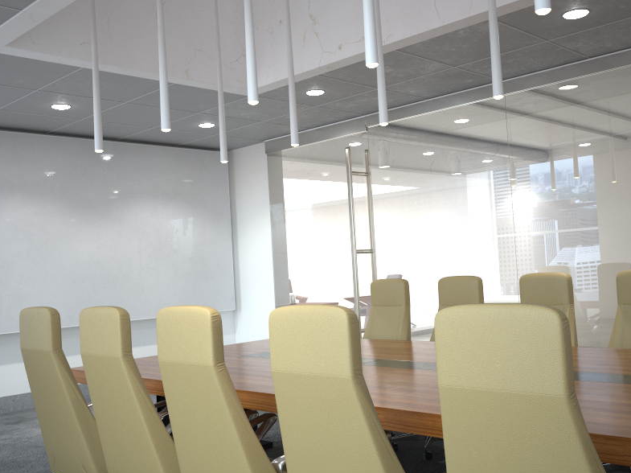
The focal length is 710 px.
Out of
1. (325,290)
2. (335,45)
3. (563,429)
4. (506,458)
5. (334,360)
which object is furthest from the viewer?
(325,290)

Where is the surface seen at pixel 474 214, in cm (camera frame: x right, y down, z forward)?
(183, -25, 821)

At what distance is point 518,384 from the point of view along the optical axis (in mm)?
2086

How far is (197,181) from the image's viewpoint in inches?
424

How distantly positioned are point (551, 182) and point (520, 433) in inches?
231

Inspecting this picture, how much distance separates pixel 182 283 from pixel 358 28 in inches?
205

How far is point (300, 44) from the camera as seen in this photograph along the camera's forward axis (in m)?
7.10

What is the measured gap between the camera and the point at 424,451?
5828 mm

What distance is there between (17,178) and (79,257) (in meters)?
1.26

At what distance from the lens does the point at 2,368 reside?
28.6 ft

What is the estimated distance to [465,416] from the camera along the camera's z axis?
88.3 inches

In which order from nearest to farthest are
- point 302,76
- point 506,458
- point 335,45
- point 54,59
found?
point 506,458 → point 54,59 → point 335,45 → point 302,76

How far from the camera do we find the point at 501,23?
5978 millimetres

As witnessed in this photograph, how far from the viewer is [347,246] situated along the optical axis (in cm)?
959

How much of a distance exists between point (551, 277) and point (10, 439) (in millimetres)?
5454

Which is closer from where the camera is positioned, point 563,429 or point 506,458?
point 563,429

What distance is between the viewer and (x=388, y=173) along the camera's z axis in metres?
9.09

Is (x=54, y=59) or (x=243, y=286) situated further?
(x=243, y=286)

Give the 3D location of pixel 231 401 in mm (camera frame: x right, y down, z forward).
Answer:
(-369, 730, 3145)

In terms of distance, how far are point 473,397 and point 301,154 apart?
323 inches

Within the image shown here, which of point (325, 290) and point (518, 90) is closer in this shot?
point (518, 90)

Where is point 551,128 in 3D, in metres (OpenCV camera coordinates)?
(2.50, -1.14, 7.55)

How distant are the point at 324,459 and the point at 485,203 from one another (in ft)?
19.1
